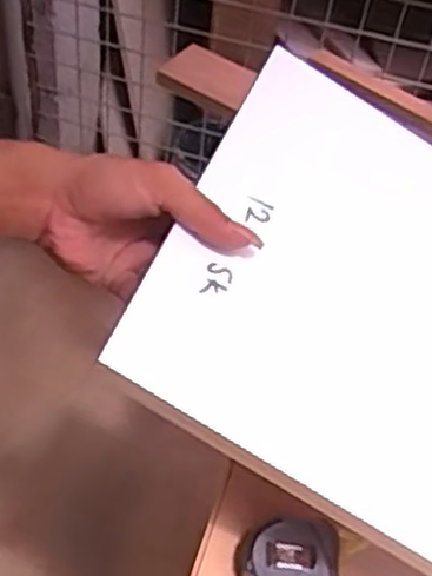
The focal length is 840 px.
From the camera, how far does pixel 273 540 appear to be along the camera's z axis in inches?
22.94

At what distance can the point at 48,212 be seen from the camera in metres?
0.49

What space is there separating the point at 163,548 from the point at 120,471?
0.15 meters

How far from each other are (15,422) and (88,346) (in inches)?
8.20

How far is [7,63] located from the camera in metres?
1.39

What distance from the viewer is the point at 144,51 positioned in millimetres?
1331

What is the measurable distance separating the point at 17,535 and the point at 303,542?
93.2cm

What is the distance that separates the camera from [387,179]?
65.9cm

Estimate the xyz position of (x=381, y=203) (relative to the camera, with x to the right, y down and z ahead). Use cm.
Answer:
(13.0, -6.7, 67.6)

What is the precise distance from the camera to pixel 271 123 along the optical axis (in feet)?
2.16

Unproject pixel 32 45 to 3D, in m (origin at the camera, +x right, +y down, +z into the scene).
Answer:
(-0.300, -0.395, 1.357)

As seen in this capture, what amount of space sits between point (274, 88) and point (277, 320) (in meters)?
0.21

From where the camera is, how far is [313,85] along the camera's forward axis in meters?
0.62

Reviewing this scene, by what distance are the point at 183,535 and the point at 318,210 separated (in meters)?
0.88

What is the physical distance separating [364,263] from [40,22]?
84.1cm

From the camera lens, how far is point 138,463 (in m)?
1.48

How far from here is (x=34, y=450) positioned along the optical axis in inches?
57.88

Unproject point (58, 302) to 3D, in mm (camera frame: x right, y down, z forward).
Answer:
(-316, 28, 1668)
